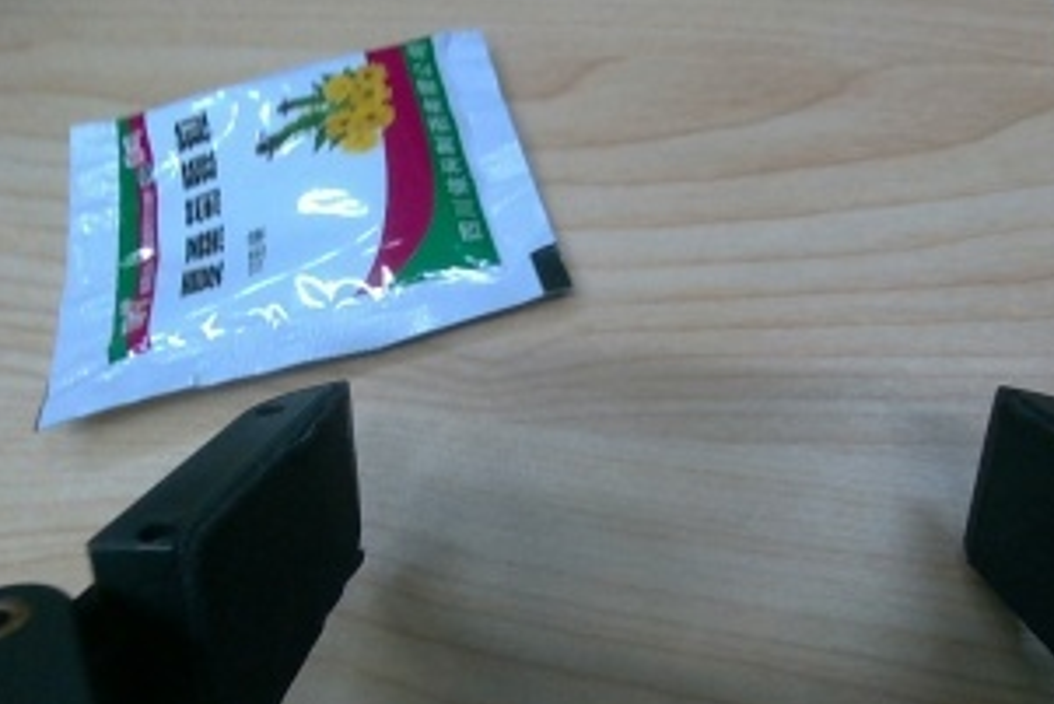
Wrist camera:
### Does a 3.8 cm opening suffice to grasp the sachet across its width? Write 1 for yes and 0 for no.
0

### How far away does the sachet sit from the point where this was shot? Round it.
13 cm.

